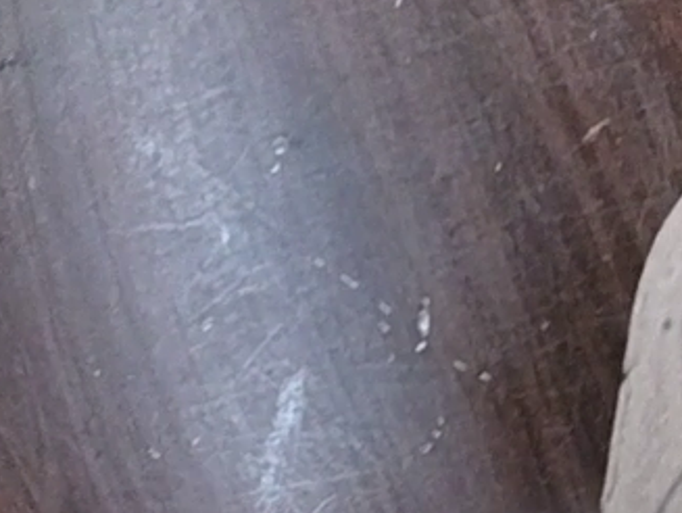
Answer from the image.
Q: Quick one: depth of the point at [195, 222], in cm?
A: about 15.9 cm
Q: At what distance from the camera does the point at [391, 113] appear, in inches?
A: about 5.7 in
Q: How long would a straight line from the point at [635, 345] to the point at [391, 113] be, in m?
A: about 0.074 m
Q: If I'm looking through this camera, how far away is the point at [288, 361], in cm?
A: about 15.6 cm
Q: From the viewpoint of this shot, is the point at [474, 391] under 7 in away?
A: yep
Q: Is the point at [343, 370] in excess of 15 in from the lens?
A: nope
